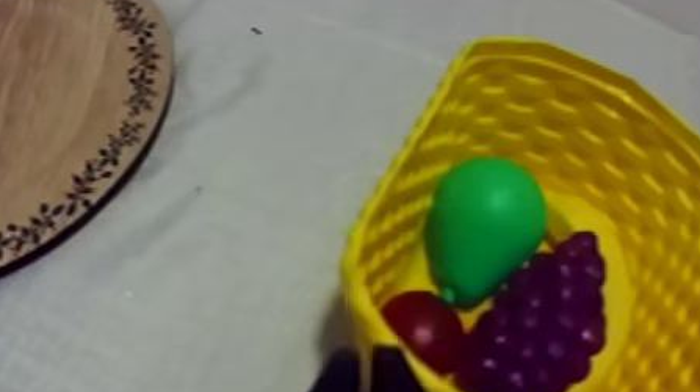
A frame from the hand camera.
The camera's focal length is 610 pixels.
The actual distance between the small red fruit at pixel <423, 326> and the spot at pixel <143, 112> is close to 21.6 centimetres.
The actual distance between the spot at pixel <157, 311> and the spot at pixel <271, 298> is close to 6.1 centimetres.
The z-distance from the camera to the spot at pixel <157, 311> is 30.2 centimetres.
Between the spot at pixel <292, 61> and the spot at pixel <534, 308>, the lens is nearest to the spot at pixel <534, 308>.
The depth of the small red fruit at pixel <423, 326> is 28.0 centimetres.
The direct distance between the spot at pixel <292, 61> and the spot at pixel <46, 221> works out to 20.1 centimetres.
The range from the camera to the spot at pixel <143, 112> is 36.3 centimetres.
